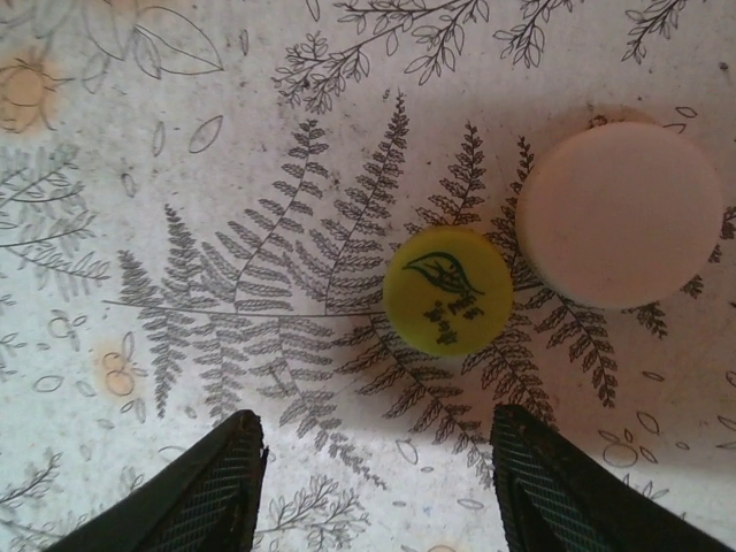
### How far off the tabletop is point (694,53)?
Roughly 0.0 inches.

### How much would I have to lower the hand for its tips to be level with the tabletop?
Roughly 0.9 inches.

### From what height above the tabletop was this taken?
Roughly 4.4 inches.

